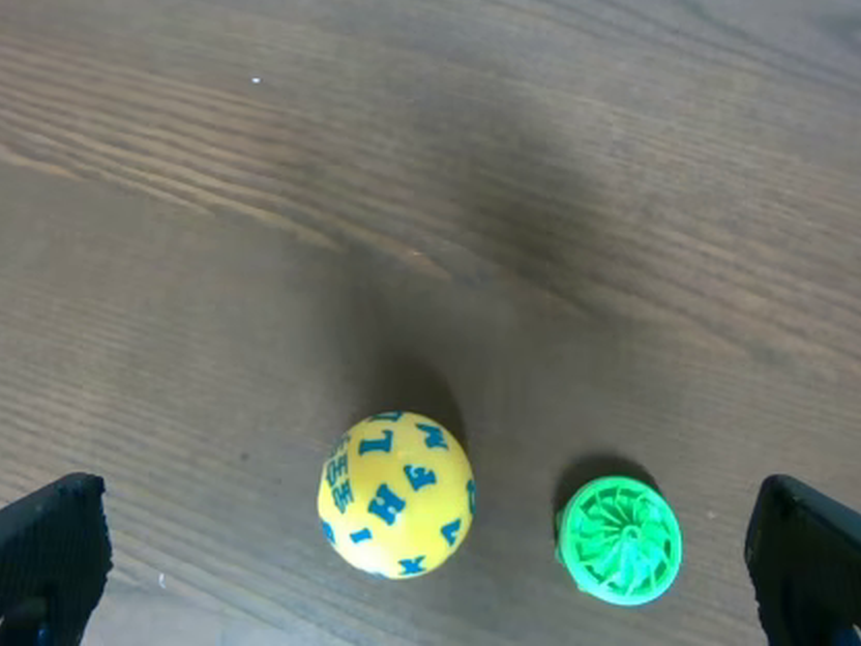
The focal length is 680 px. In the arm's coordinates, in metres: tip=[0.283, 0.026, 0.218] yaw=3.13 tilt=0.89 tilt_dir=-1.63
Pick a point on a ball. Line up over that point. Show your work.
Ball: pixel (398, 477)
Where the gripper would land: (390, 556)
Gap right in the picture ≈ 0.003 m
Gap up in the picture ≈ 0.028 m
Picture right, in the arm's axes = (cos(yaw), sin(yaw)) = (cos(3.13), sin(3.13)) = (-1.000, 0.012)
Picture up, in the arm's axes = (-sin(yaw), cos(yaw)) = (-0.012, -1.000)
Move = gap right * picture right + gap up * picture up = 0.003 * (-1.000, 0.012) + 0.028 * (-0.012, -1.000) = (-0.003, -0.028) m
New position = tip + move = (0.283, 0.026) + (-0.003, -0.028) = (0.280, -0.002) m
Distance to move = sqrt((-0.003)^2 + (-0.028)^2) = 0.028 m
Lined up to begin with (within 0.02 m)? 0.028 >= 0.02, so no
